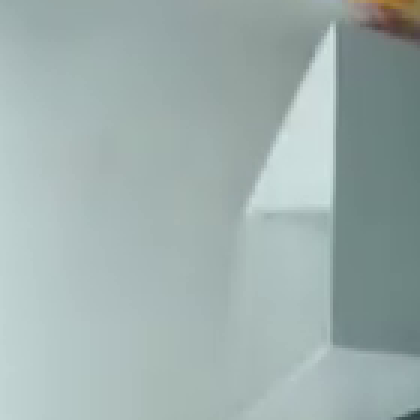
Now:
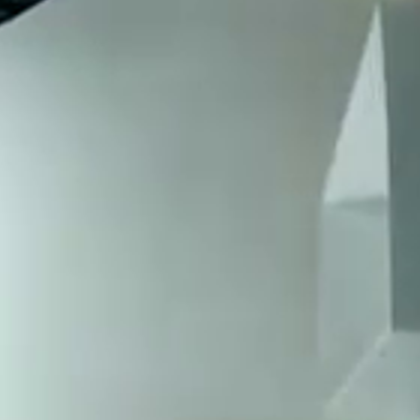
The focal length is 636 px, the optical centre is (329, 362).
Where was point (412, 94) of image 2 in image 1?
[362, 113]
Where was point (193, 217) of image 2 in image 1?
[106, 217]
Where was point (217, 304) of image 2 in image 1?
[124, 307]
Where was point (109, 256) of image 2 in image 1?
[19, 251]
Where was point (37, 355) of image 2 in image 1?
out of view
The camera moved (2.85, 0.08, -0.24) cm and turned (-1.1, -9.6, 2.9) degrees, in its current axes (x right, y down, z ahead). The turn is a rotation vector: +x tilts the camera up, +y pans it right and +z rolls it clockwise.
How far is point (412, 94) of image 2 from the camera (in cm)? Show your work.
Same point in image 1: (362, 113)
Lens distortion: too large to triangulate
Estimated depth ≈ 44.8 cm
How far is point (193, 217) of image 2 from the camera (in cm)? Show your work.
Same point in image 1: (106, 217)
Lens distortion: too large to triangulate
Estimated depth ≈ 169.5 cm
